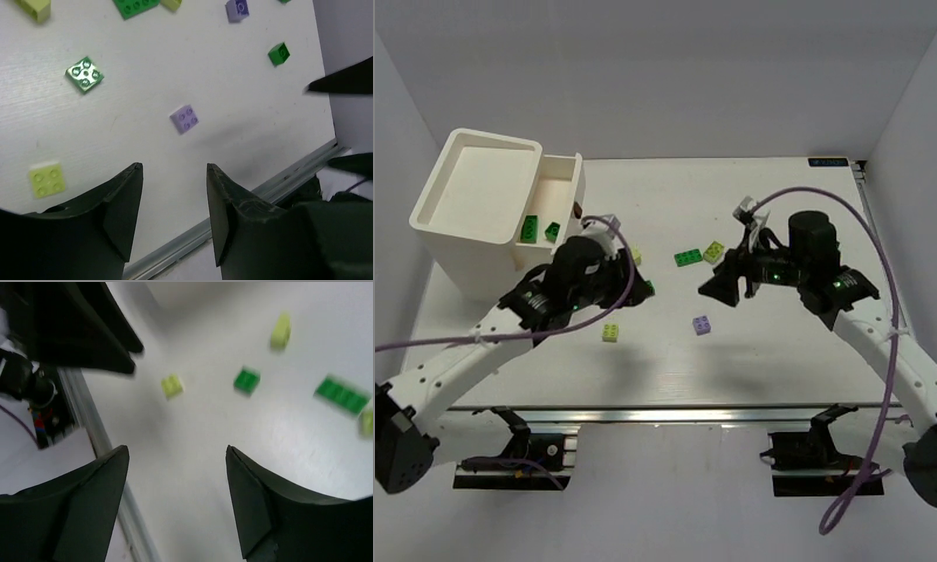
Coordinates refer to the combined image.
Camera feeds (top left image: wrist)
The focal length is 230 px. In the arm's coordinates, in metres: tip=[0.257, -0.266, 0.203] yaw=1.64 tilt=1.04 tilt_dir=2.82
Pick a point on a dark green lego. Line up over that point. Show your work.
Dark green lego: at (85, 74)
Spot straight below the gripper: (103, 158)
Error right in the image ≈ -0.028 m
Error up in the image ≈ 0.104 m
Image right, in the arm's axes = (cos(yaw), sin(yaw)) = (cos(1.64), sin(1.64)) = (-0.069, 0.998)
Image up, in the arm's axes = (-sin(yaw), cos(yaw)) = (-0.998, -0.069)
Move = error right * image right + error up * image up = -0.028 * (-0.069, 0.998) + 0.104 * (-0.998, -0.069) = (-0.102, -0.035) m
Target = tip + move = (0.257, -0.266) + (-0.102, -0.035) = (0.155, -0.301) m
Distance to move = sqrt((-0.102)^2 + (-0.035)^2) = 0.108 m
Lined up before the move (within 0.02 m)? 0.108 >= 0.02, so no
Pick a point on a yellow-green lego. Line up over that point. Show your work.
Yellow-green lego: at (48, 180)
Spot straight below the gripper: (103, 158)
Error right in the image ≈ -0.066 m
Error up in the image ≈ -0.023 m
Image right, in the arm's axes = (cos(yaw), sin(yaw)) = (cos(1.64), sin(1.64)) = (-0.069, 0.998)
Image up, in the arm's axes = (-sin(yaw), cos(yaw)) = (-0.998, -0.069)
Move = error right * image right + error up * image up = -0.066 * (-0.069, 0.998) + (-0.023) * (-0.998, -0.069) = (0.028, -0.064) m
Target = tip + move = (0.257, -0.266) + (0.028, -0.064) = (0.285, -0.330) m
Distance to move = sqrt(0.028^2 + (-0.064)^2) = 0.070 m
Lined up before the move (within 0.02 m)? 0.070 >= 0.02, so no
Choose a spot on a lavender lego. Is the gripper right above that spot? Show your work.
Lavender lego: at (185, 119)
Spot straight below the gripper: (103, 158)
Error right in the image ≈ 0.115 m
Error up in the image ≈ 0.058 m
Image right, in the arm's axes = (cos(yaw), sin(yaw)) = (cos(1.64), sin(1.64)) = (-0.069, 0.998)
Image up, in the arm's axes = (-sin(yaw), cos(yaw)) = (-0.998, -0.069)
Move = error right * image right + error up * image up = 0.115 * (-0.069, 0.998) + 0.058 * (-0.998, -0.069) = (-0.066, 0.111) m
Target = tip + move = (0.257, -0.266) + (-0.066, 0.111) = (0.191, -0.155) m
Distance to move = sqrt((-0.066)^2 + 0.111^2) = 0.129 m
Lined up (within 0.02 m)? 0.129 >= 0.02, so no
